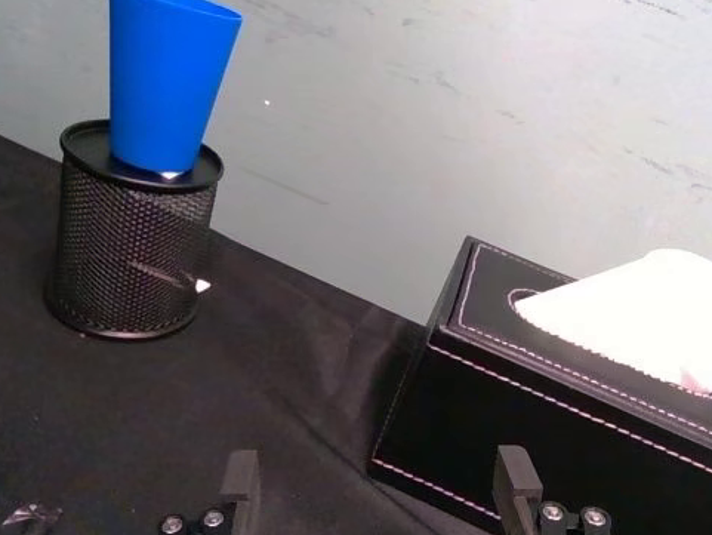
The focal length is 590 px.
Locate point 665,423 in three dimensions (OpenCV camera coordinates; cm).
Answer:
(12.7, 6.4, 24.2)

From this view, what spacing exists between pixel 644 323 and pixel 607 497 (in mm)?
83

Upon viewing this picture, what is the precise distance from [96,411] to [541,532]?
0.214 meters

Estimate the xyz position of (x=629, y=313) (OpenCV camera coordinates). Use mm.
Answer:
(132, 22, 284)

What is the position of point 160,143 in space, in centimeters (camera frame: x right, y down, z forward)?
(-9.6, -6.1, 28.4)

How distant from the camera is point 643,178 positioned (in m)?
0.597

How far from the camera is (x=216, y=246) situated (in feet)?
1.448

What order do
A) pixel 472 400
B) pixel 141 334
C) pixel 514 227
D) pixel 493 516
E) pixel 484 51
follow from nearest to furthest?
1. pixel 472 400
2. pixel 493 516
3. pixel 141 334
4. pixel 484 51
5. pixel 514 227

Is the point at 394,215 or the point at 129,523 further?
the point at 394,215

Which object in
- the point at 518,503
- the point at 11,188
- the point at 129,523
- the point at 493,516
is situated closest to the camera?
the point at 518,503

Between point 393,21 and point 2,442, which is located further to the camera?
point 393,21

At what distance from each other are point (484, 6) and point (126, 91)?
1.409 feet

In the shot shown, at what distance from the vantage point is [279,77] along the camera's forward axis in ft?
2.219

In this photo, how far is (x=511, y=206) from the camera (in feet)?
2.129

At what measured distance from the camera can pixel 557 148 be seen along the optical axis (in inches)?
24.11

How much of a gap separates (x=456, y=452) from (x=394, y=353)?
0.125 metres

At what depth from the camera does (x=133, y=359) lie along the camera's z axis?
0.308m

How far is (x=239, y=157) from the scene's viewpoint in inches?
28.74

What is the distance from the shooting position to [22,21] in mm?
759

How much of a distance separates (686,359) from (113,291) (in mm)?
289

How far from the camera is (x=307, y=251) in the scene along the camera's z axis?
29.51 inches

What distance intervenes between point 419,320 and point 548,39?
348mm

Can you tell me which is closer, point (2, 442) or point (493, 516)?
point (2, 442)
